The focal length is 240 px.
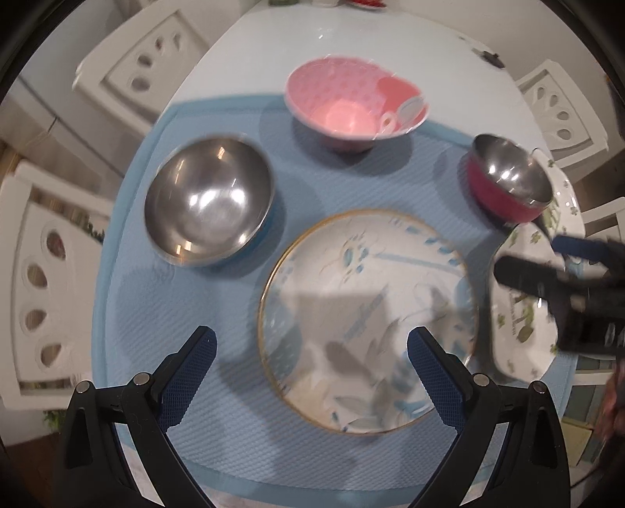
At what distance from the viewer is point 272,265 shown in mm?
214

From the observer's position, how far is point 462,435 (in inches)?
1.69

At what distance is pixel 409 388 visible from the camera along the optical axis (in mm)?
187

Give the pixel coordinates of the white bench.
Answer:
(352, 43)

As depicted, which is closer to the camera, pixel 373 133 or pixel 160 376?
pixel 160 376

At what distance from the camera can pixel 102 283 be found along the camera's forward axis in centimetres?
20.8

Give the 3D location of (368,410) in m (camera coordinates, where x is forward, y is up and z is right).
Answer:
(0.181, -0.130, 0.054)

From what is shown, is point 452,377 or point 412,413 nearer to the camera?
point 452,377

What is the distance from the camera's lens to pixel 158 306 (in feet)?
0.676

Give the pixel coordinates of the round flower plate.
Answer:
(369, 321)

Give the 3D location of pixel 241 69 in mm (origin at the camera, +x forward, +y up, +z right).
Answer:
(284, 312, -107)

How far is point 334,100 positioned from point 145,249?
0.264 metres

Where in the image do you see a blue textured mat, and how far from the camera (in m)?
[332,188], 0.230 m

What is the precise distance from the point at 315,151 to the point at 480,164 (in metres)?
0.178

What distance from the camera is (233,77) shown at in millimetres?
279

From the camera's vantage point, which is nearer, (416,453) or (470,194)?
(416,453)

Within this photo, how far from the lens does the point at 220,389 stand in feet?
0.628

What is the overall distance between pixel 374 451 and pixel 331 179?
27.8 cm

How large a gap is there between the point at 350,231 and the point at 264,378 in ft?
0.493

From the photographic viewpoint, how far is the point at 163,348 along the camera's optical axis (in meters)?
0.198
